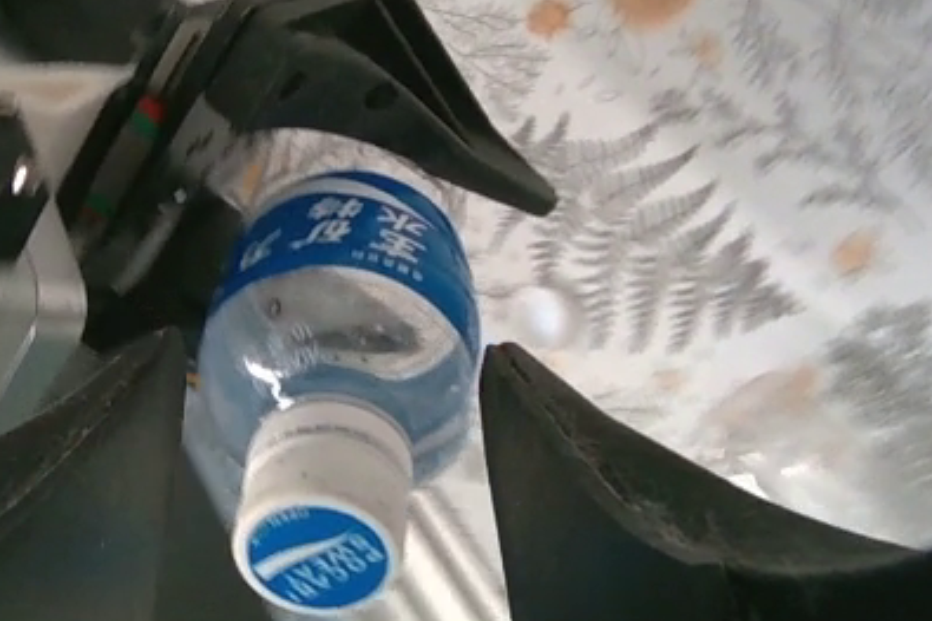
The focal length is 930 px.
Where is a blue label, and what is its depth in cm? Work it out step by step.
Pixel: (314, 558)
Edge pixels: (248, 559), (388, 559)
Span in pixels = 388 - 248 = 140 px
Physical span ≈ 2.4 cm
Depth = focal length * physical span / span in pixels = 930 * 2.4 / 140 = 15.9 cm
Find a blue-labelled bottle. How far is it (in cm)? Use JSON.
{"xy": [340, 345], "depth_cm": 17.7}
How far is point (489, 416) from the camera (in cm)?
13.8
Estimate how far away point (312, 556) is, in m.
0.157
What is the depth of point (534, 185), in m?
0.257
